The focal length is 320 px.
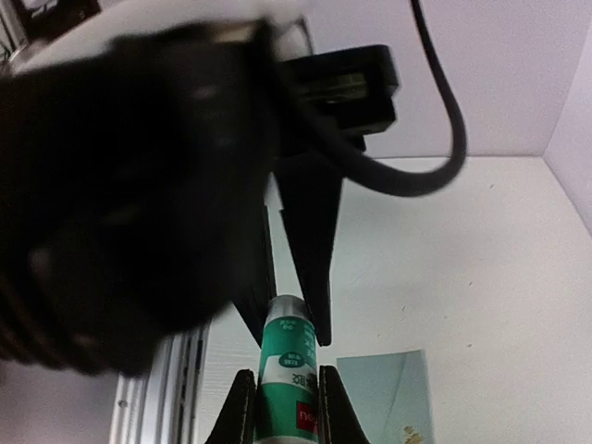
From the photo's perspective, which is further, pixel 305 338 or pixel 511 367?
pixel 511 367

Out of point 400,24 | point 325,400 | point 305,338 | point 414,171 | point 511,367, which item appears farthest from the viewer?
point 414,171

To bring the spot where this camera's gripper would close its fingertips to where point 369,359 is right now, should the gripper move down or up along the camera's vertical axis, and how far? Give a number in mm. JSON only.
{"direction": "down", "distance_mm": 122}

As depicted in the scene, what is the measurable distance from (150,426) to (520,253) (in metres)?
0.614

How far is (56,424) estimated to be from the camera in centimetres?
32.0

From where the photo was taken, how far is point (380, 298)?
428 mm

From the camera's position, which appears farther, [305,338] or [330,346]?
[330,346]

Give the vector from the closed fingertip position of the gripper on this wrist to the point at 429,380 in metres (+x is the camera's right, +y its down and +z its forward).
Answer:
(0.177, 0.147, 0.248)

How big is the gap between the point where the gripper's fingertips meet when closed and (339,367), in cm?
31.3

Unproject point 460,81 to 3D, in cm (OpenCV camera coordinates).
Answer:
(30.7, -25.3, 47.9)

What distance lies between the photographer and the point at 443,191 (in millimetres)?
543

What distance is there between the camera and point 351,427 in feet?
0.201

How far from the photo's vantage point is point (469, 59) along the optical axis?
0.444 m

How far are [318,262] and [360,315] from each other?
338 mm

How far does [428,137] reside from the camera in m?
0.573

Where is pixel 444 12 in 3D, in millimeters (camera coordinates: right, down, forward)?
(246, -334, 388)

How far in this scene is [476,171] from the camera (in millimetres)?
569

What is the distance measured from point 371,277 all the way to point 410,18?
1.346 ft

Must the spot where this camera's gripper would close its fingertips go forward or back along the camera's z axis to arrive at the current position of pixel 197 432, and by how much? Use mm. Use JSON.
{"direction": "forward", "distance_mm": 237}

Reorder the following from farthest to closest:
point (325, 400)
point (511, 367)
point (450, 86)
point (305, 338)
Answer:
point (450, 86)
point (511, 367)
point (305, 338)
point (325, 400)

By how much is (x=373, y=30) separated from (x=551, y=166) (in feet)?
1.708

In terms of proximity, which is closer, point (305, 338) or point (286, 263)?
point (305, 338)

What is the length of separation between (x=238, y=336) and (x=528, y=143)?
0.712m

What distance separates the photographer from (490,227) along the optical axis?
0.479 meters

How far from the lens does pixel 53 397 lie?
1.142ft

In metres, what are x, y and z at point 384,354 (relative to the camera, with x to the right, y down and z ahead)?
(0.122, 0.170, 0.374)

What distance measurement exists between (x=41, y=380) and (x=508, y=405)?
69.2 cm
